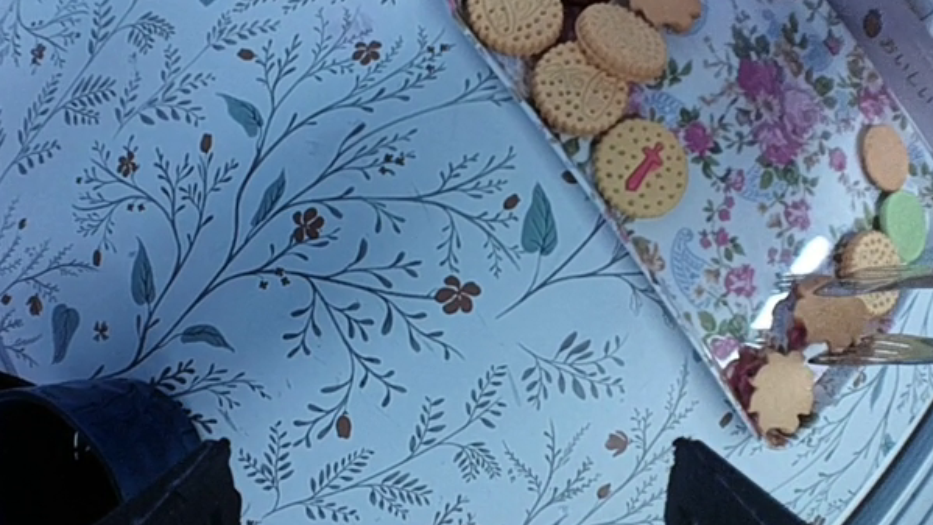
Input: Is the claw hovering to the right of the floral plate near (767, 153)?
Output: Nope.
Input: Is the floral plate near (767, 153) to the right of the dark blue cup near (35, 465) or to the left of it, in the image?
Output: right
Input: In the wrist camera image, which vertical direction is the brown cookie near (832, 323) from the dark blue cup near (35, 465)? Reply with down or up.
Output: up
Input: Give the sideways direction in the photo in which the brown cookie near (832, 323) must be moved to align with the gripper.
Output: left
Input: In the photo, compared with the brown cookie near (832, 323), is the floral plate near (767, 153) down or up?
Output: up
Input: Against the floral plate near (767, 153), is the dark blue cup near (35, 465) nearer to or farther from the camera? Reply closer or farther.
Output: closer
